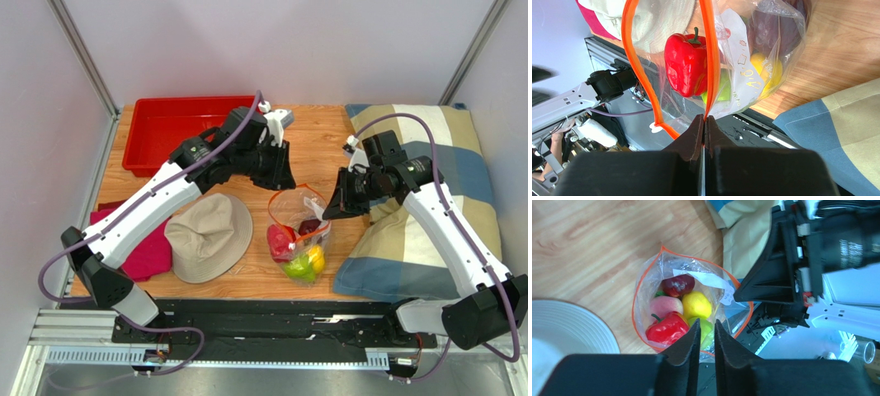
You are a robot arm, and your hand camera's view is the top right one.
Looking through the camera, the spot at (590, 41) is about 682 millimetres away.
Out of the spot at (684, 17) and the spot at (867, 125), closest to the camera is the spot at (867, 125).
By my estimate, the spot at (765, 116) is 371 millimetres from the camera.
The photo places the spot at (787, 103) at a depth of 321 millimetres.
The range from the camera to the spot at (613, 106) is 851 millimetres.
